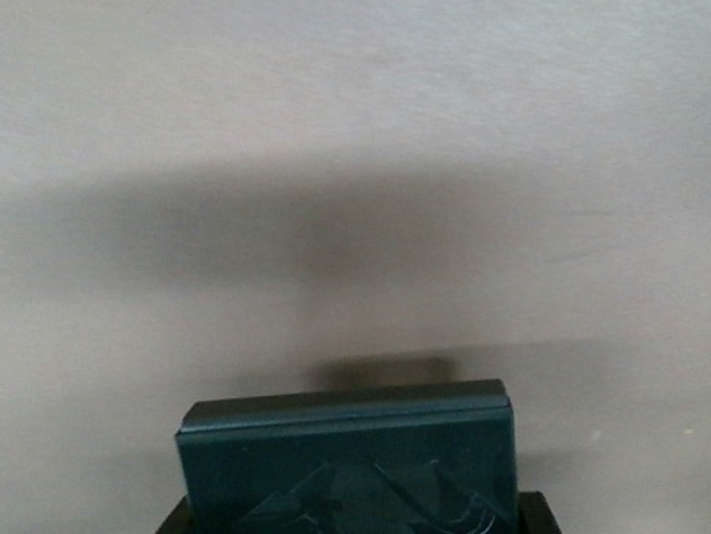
Seen from the camera, the phone at x=356, y=515 lies at a depth of 0.131 m.
From the viewpoint of this photo, the surface at x=354, y=32 is 0.147 m away.
The camera depth at the surface at x=472, y=24 is 0.144 m.
The range from the camera to the surface at x=506, y=21 is 0.143 m.
The surface at x=169, y=248 has a depth from the camera of 0.162 m.
Seen from the camera, the surface at x=469, y=41 lies at a depth of 0.145 m.
Between the surface at x=41, y=292 and the surface at x=389, y=530, the object deeper in the scene is the surface at x=41, y=292.
